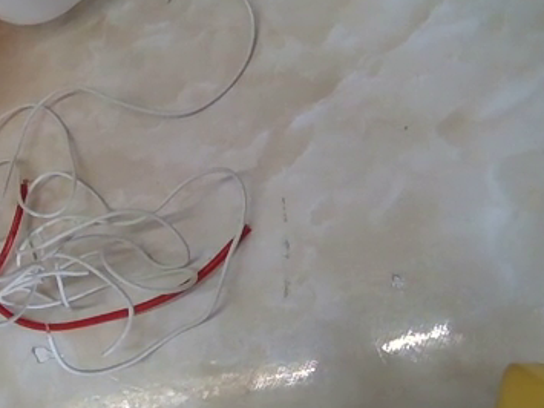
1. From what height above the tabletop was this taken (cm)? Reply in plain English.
It's 22.2 cm up.
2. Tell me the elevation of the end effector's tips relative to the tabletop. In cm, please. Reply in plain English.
The tips are 13.2 cm up.
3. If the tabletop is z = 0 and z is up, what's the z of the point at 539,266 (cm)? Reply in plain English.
Its height is 0.0 cm.
